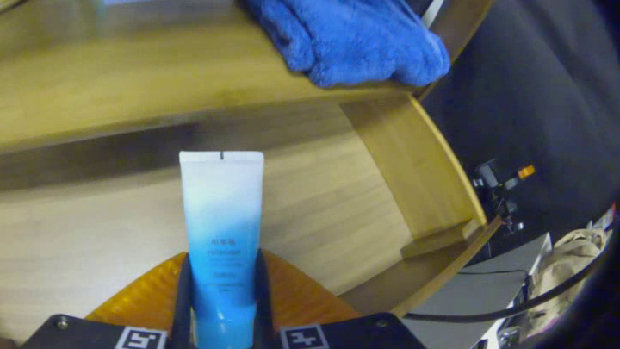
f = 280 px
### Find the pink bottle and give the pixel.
Not in the image.

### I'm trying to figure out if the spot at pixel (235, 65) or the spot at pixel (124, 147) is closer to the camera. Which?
The spot at pixel (235, 65).

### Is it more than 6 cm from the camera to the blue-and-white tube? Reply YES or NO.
YES.

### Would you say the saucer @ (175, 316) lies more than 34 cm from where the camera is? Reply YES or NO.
Saucer not visible.

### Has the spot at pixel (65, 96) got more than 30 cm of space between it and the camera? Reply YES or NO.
NO.

